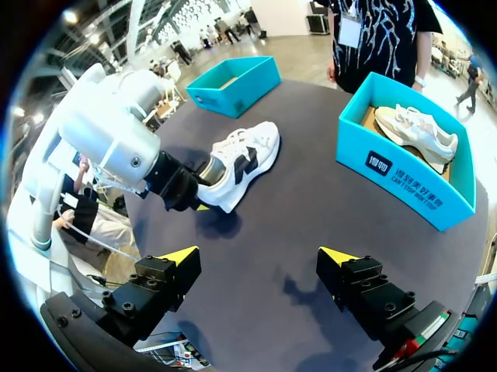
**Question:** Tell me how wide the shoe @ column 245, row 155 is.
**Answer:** About 12.9 cm.

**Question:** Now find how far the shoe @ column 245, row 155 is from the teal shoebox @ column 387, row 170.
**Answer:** Approximately 32.2 cm.

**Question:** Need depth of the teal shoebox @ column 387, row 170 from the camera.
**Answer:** Looks like 26.3 cm.

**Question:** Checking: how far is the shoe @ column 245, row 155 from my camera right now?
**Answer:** The camera is 37.9 cm from the shoe @ column 245, row 155.

